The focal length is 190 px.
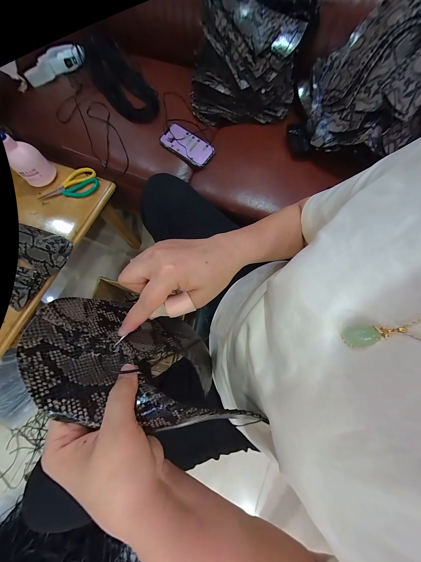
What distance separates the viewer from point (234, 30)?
1.625ft

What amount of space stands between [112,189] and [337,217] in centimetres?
65.0

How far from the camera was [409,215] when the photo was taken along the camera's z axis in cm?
15.2

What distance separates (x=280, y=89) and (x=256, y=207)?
1.177 feet

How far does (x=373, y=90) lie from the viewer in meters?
0.427

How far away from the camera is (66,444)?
0.143m

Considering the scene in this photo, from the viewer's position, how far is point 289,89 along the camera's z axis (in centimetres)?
57.4

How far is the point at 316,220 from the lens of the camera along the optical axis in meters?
0.283

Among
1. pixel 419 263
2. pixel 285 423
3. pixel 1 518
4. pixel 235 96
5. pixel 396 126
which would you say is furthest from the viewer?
pixel 1 518

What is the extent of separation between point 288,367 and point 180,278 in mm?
127

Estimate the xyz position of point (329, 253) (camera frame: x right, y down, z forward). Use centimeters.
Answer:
(11.6, -2.7, 19.0)

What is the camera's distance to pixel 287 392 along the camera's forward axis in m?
0.164

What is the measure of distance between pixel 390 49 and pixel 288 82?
23.0 cm

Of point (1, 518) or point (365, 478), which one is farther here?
point (1, 518)

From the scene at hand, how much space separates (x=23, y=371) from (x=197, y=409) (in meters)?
0.142

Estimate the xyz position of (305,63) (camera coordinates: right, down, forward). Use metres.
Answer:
(0.271, -0.624, 0.558)

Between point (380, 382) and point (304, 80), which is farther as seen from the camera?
point (304, 80)

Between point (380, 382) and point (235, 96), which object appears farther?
point (235, 96)

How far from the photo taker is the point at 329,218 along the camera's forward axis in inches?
10.43

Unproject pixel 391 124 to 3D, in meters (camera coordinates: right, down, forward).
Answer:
(0.384, -0.331, 0.413)

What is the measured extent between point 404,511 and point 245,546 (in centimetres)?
14.0

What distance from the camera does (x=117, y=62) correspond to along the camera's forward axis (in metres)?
0.764

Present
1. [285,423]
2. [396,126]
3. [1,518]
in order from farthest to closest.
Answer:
[1,518] → [396,126] → [285,423]
